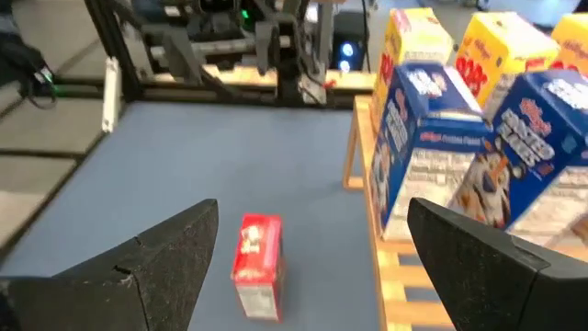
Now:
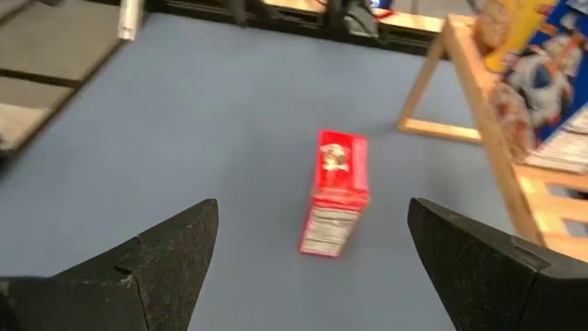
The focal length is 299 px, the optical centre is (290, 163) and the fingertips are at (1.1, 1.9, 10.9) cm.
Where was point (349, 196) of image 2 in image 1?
[261, 274]
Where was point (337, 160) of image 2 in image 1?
[252, 241]
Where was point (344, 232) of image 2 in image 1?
[271, 300]
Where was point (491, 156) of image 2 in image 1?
[368, 231]
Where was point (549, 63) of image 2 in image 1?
[382, 164]
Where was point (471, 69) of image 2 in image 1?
[363, 150]
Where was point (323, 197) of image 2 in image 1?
[239, 277]
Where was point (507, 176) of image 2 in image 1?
[373, 251]
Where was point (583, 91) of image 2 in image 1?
[393, 187]
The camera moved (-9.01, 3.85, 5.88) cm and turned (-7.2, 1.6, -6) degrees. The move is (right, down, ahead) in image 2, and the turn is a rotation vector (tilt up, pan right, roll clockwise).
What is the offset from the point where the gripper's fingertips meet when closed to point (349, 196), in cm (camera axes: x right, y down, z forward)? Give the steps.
Same point in image 1: (261, 274)
Lens distortion: small
Corrected for the turn = (261, 274) rotated by (7.2, -1.6, 6) degrees = (245, 229)
Shift in x = 245 − 349 = -104 px
Pixels from centre = 245 − 290 = -45 px
Depth = (focal length × move right − pixels from centre × move ahead) / shift = (299 × (-9.01) − (-45) × 5.88) / (-104) = (-2693.99 − (-264.6)) / (-104) = -2429.39 / (-104) = 23.4 cm
Right of the camera = (x − centre x) × depth / focal length = (349 − 290) × 23.4 / 299 = 4.6 cm
Down from the camera = (y − centre y) × depth / focal length = (196 − 163) × 23.4 / 299 = 2.6 cm
Offset = (right, down, depth) − fingertips = (4.6, 2.6, 23.4) − (1.1, 1.9, 10.9) = (3.5, 0.7, 12.5) cm
If I closed now, would that point be between the fingertips? no
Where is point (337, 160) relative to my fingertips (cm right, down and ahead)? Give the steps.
Same point in image 1: (252, 241)
Lens distortion: small
Corrected for the turn = (252, 241) rotated by (7.2, -1.6, 6) degrees = (239, 198)
Shift in x = 239 − 337 = -98 px
Pixels from centre = 239 − 290 = -51 px
Depth = (focal length × move right − pixels from centre × move ahead) / shift = (299 × (-9.01) − (-51) × 5.88) / (-98) = (-2693.99 − (-299.88)) / (-98) = -2394.11 / (-98) = 24.4 cm
Right of the camera = (x − centre x) × depth / focal length = (337 − 290) × 24.4 / 299 = 3.8 cm
Down from the camera = (y − centre y) × depth / focal length = (160 − 163) × 24.4 / 299 = -0.2 cm
Offset = (right, down, depth) − fingertips = (3.8, -0.2, 24.4) − (1.1, 1.9, 10.9) = (2.7, -2.1, 13.5) cm
If I closed now, would that point be between the fingertips? no
